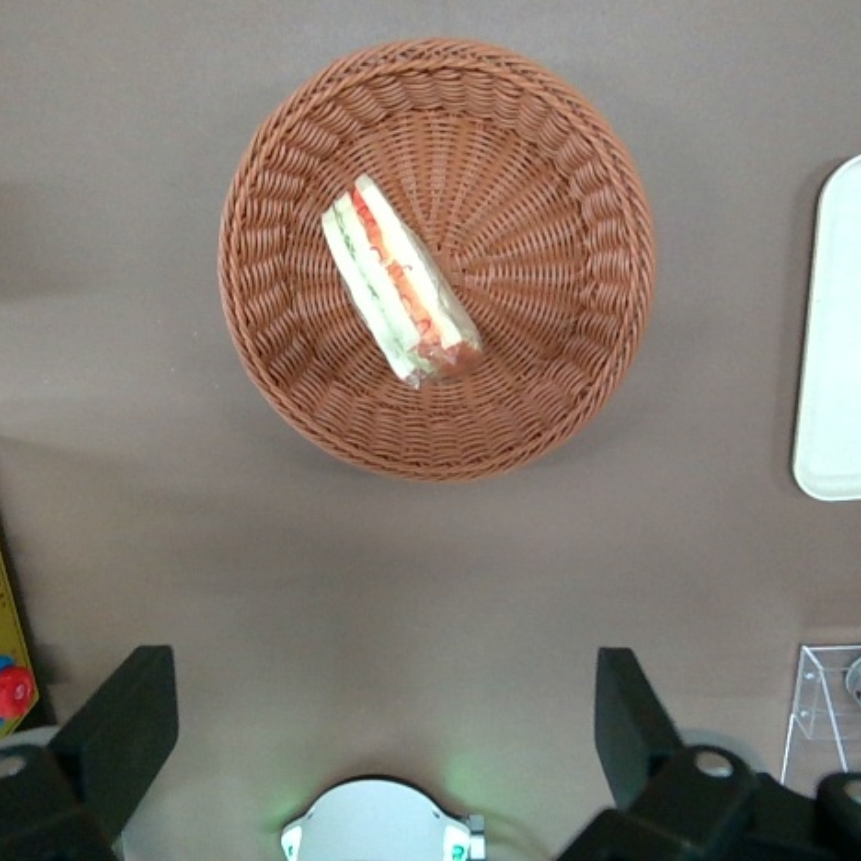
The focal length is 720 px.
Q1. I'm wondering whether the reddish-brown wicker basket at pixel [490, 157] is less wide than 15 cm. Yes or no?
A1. No.

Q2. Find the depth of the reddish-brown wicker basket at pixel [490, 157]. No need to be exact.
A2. The reddish-brown wicker basket at pixel [490, 157] sits 49 cm from the camera.

